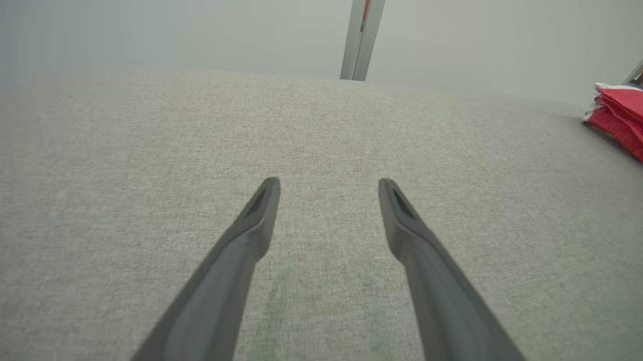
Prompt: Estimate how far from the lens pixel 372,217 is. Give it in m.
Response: 0.176 metres

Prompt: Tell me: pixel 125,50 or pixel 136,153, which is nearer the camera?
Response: pixel 136,153

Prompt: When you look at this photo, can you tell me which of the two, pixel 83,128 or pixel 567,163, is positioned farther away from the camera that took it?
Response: pixel 567,163

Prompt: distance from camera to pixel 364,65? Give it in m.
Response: 0.675 metres

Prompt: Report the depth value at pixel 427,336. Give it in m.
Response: 0.060 metres

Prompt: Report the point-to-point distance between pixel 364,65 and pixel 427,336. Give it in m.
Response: 0.708 metres

